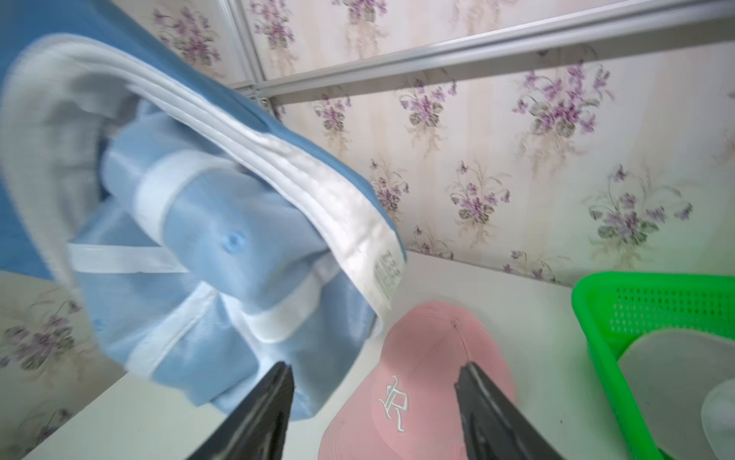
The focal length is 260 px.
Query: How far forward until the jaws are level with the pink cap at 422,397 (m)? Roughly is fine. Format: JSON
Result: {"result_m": 0.11}
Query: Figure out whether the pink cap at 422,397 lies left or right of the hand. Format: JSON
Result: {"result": "right"}
